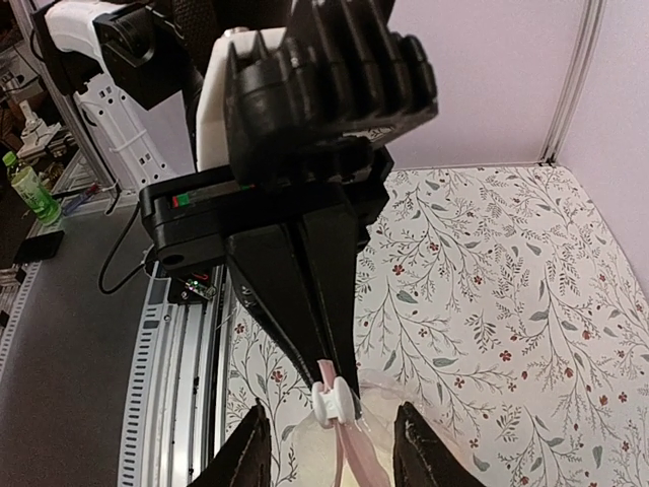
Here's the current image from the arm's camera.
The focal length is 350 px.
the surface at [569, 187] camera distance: 608 millimetres
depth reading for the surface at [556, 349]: 406 millimetres
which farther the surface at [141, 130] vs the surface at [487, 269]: The surface at [487, 269]
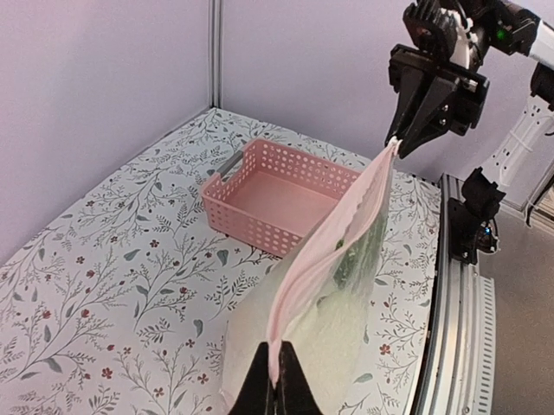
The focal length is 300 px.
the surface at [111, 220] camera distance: 510 millimetres
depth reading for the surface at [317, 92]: 752 millimetres
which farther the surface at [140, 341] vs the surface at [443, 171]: The surface at [443, 171]
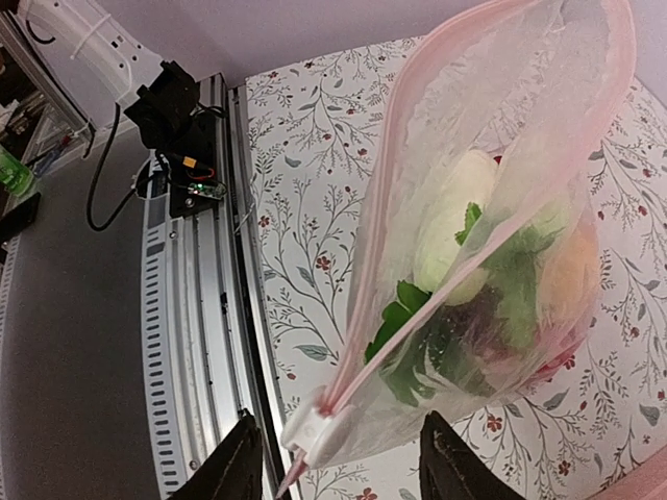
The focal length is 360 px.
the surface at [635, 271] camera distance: 303 millimetres
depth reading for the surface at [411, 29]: 588 millimetres
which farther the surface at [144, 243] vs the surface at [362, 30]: The surface at [362, 30]
